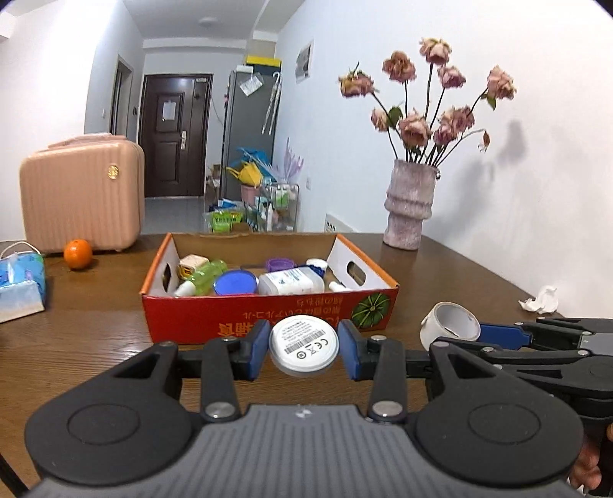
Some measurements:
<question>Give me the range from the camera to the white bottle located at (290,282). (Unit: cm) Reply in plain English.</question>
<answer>The camera is separated from the white bottle located at (290,282) by 41.0 cm.</answer>
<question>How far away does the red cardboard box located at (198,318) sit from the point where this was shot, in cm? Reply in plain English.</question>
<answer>The z-distance from the camera to the red cardboard box located at (198,318) is 30.4 cm.</answer>
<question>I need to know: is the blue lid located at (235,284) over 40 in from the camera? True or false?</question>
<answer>False</answer>
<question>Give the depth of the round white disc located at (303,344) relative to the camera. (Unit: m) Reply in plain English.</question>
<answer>Along the camera's viewing axis, the round white disc located at (303,344) is 0.135 m out.</answer>
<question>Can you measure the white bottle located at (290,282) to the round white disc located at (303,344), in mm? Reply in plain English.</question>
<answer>In the real scene, the white bottle located at (290,282) and the round white disc located at (303,344) are separated by 276 mm, point to point.</answer>
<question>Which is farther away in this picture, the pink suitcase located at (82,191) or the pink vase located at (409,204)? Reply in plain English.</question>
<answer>Of the pair the pink suitcase located at (82,191) and the pink vase located at (409,204), the one farther out is the pink vase.</answer>
